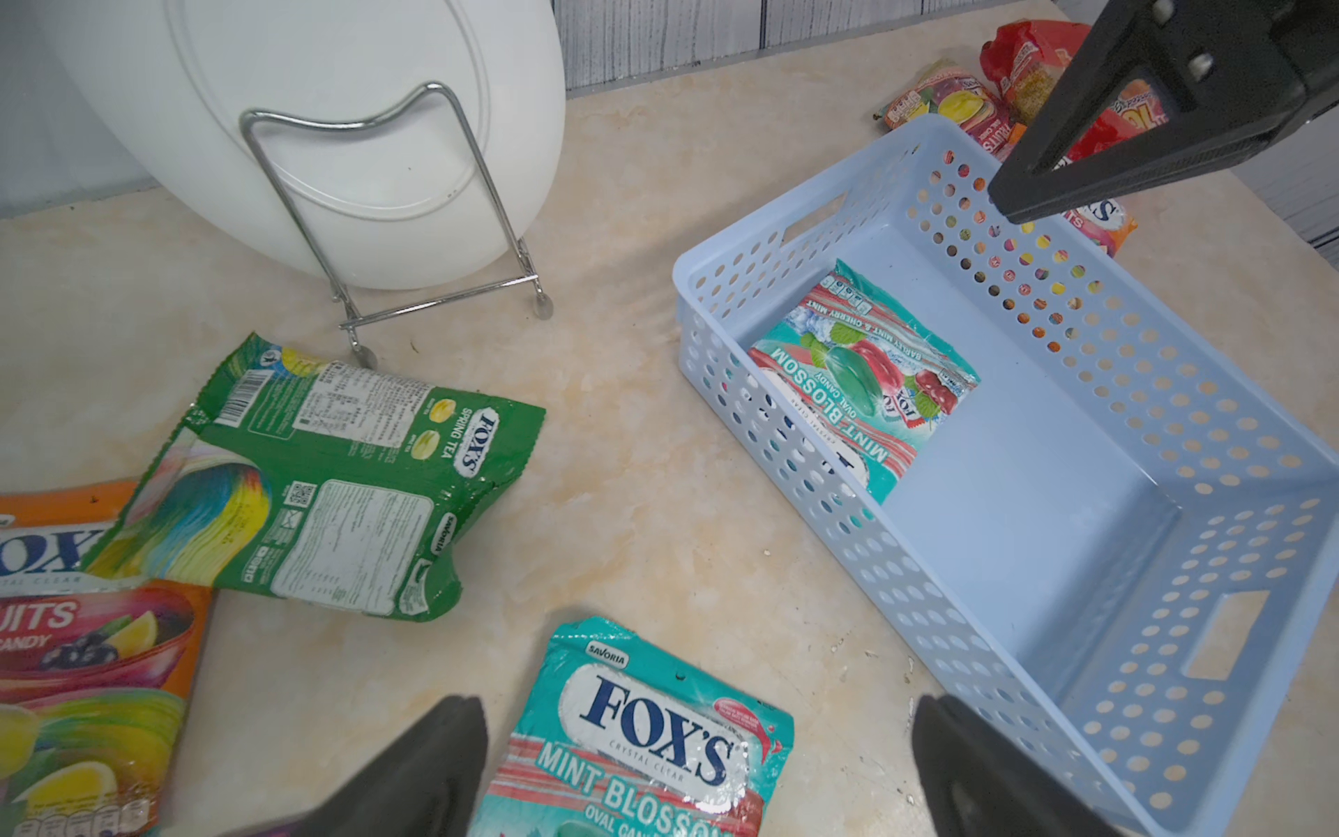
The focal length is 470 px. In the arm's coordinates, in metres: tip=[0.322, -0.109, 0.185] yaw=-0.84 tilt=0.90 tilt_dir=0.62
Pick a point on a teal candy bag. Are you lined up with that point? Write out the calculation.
Teal candy bag: pixel (644, 751)
Spot straight below the gripper: (644, 685)
Offset right in the image ≈ 0.001 m
Offset up in the image ≈ -0.026 m
Image right, in the arm's axes = (cos(yaw), sin(yaw)) = (cos(-0.84), sin(-0.84)) = (0.667, -0.745)
Image up, in the arm's axes = (-sin(yaw), cos(yaw)) = (0.745, 0.667)
Move = offset right × image right + offset up × image up = 0.001 × (0.667, -0.745) + (-0.026) × (0.745, 0.667) = (-0.019, -0.018) m
New position = tip + move = (0.322, -0.109) + (-0.019, -0.018) = (0.303, -0.127) m
Length of the move = √((-0.019)² + (-0.018)²) = 0.026 m
Lined up (within 0.02 m)? 0.026 ≥ 0.02, so no
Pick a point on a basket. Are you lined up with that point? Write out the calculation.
Basket: pixel (1109, 515)
Spot straight below the gripper: (644, 685)
Offset right in the image ≈ 0.318 m
Offset up in the image ≈ 0.096 m
Image right, in the arm's axes = (cos(yaw), sin(yaw)) = (cos(-0.84), sin(-0.84)) = (0.667, -0.745)
Image up, in the arm's axes = (-sin(yaw), cos(yaw)) = (0.745, 0.667)
Move = offset right × image right + offset up × image up = 0.318 × (0.667, -0.745) + 0.096 × (0.745, 0.667) = (0.284, -0.173) m
New position = tip + move = (0.322, -0.109) + (0.284, -0.173) = (0.606, -0.282) m
Length of the move = √(0.284² + (-0.173)²) = 0.333 m
Lined up (within 0.02 m)? 0.333 ≥ 0.02, so no
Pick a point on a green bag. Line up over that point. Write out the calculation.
Green bag: pixel (314, 489)
Spot straight below the gripper: (644, 685)
Offset right in the image ≈ -0.175 m
Offset up in the image ≈ 0.088 m
Image right, in the arm's axes = (cos(yaw), sin(yaw)) = (cos(-0.84), sin(-0.84)) = (0.667, -0.745)
Image up, in the arm's axes = (-sin(yaw), cos(yaw)) = (0.745, 0.667)
Move = offset right × image right + offset up × image up = -0.175 × (0.667, -0.745) + 0.088 × (0.745, 0.667) = (-0.051, 0.189) m
New position = tip + move = (0.322, -0.109) + (-0.051, 0.189) = (0.271, 0.080) m
Length of the move = √((-0.051)² + 0.189²) = 0.196 m
Lined up to begin with (within 0.02 m)? 0.196 ≥ 0.02, so no
